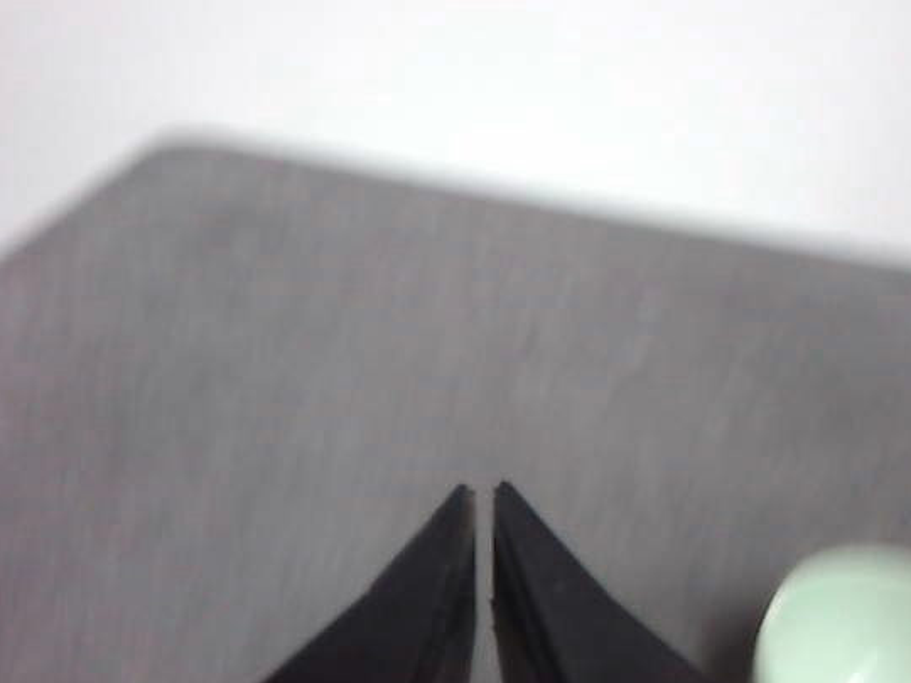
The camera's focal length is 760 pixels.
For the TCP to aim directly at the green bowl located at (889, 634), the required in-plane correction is 16.0 centimetres right and 15.3 centimetres down.
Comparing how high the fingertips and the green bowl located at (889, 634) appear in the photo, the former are higher.
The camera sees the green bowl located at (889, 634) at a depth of 30.7 centimetres.
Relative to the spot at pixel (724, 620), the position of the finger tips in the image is higher.
